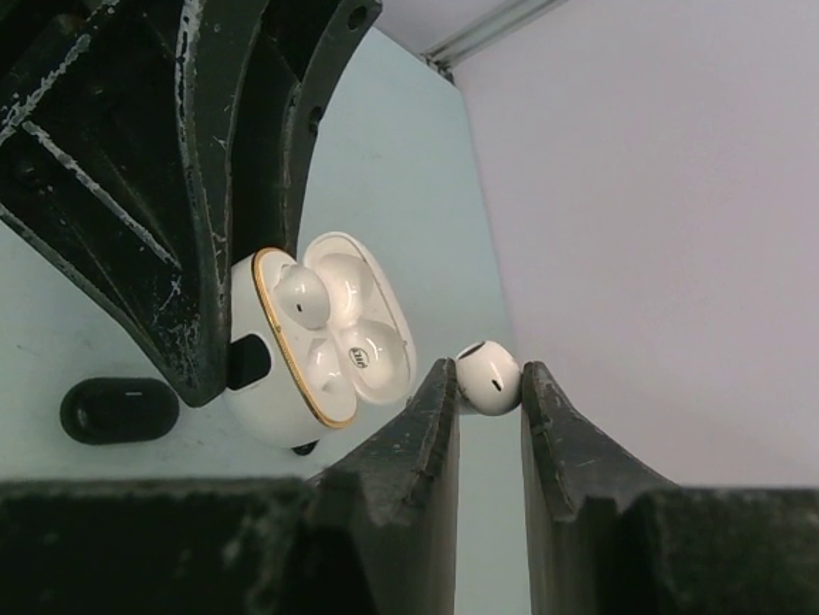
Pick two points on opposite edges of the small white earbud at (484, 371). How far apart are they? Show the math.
Real span ≈ 1.7 cm
Endpoints: (467, 348), (512, 408)
Apparent span = √((512 − 467)² + (408 − 348)²) = 75 px
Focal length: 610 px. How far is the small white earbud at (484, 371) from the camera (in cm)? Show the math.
Depth = focal length × real span ÷ apparent span = 610 × 1.7 ÷ 75 = 13.8 cm
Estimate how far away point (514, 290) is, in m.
0.868
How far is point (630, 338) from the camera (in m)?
0.769
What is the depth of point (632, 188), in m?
0.794
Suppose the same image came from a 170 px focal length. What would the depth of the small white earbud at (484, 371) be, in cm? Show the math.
Depth = focal length × real span ÷ apparent span = 170 × 1.7 ÷ 75 = 3.9 cm
